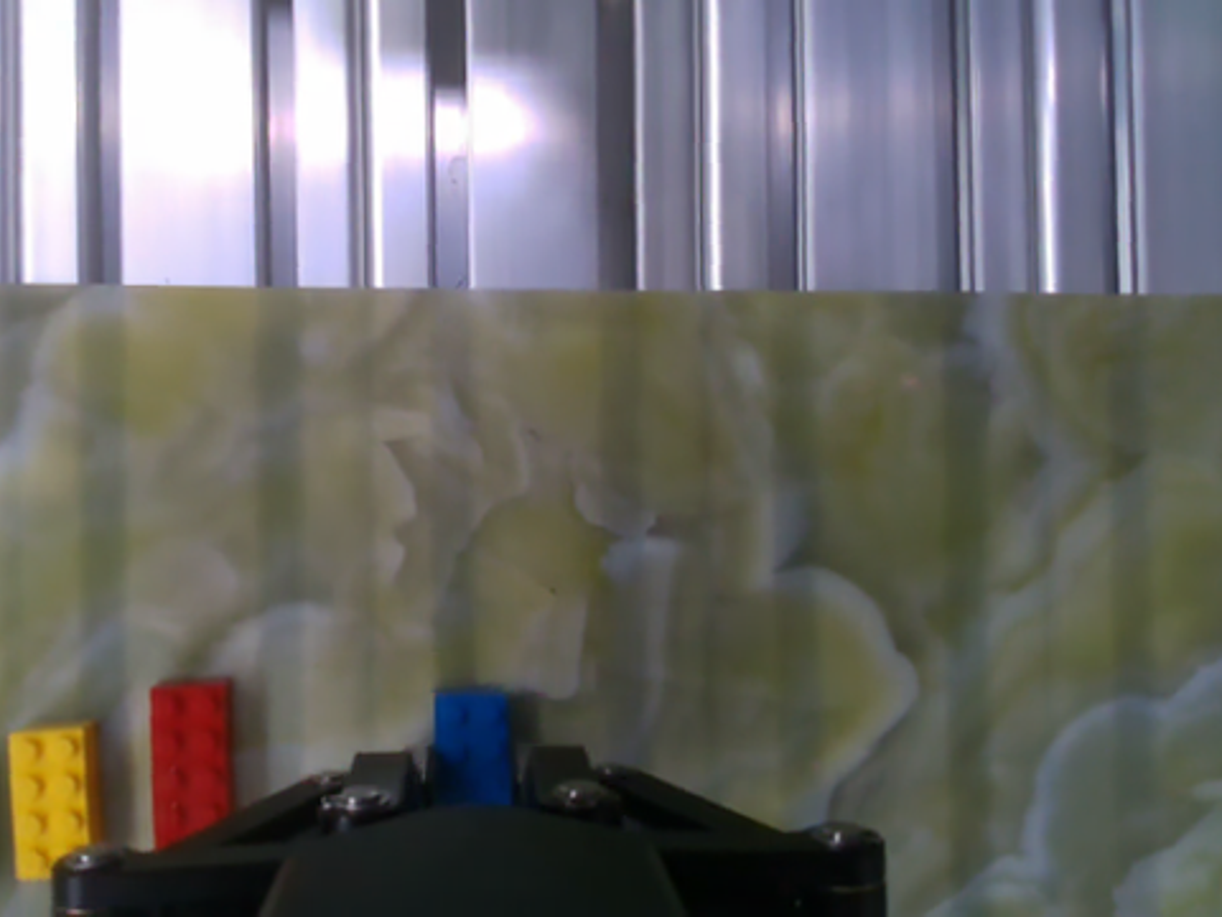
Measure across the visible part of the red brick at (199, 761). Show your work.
Real span ≈ 1.8 cm
Edge pixels: (150, 763), (232, 761)
Span in pixels = √((232 - 150)² + (763 - 761)²) = 82 px
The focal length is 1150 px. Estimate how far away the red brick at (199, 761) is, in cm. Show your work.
Depth = focal length · real span / span in pixels = 1150 · 1.8 / 82 = 25.2 cm
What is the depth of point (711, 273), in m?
0.27
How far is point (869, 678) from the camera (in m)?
0.27
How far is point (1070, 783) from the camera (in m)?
0.27
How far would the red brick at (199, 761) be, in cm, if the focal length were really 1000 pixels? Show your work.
Depth = focal length · real span / span in pixels = 1000 · 1.8 / 82 = 22.0 cm
